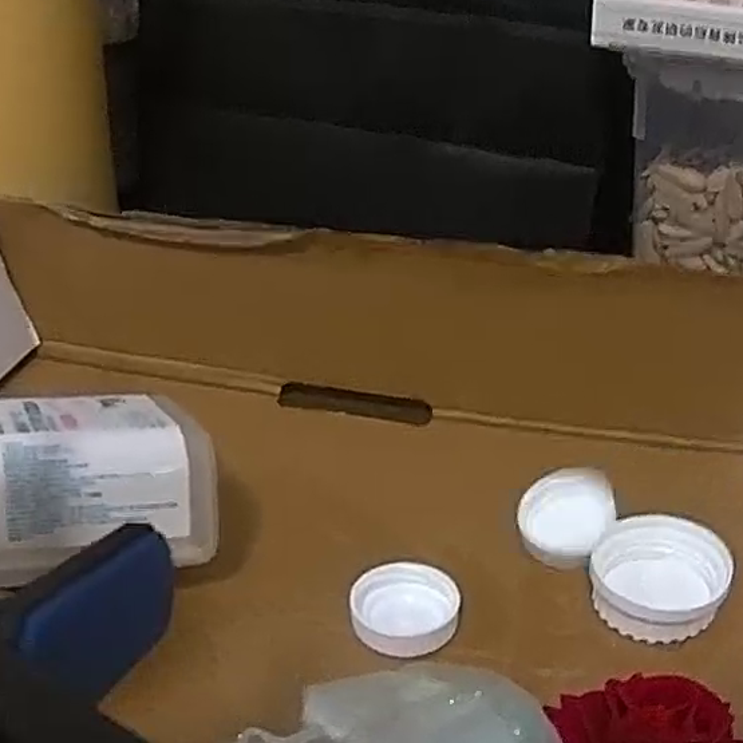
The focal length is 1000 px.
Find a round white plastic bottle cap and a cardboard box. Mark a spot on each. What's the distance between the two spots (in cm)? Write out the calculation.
Round white plastic bottle cap: pixel (404, 609), depth ≈ 25.7 cm
Cardboard box: pixel (382, 392), depth ≈ 36.2 cm
Offset across the image ≈ 5.2 cm
Depth offset = 36.2 − 25.7 = 10.5 cm
Total distance = √(offset across the image² + depth offset²) = √(5.2² + 10.5²) = 11.7 cm
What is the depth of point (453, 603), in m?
0.260
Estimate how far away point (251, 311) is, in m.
0.356
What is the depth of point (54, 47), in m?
0.395
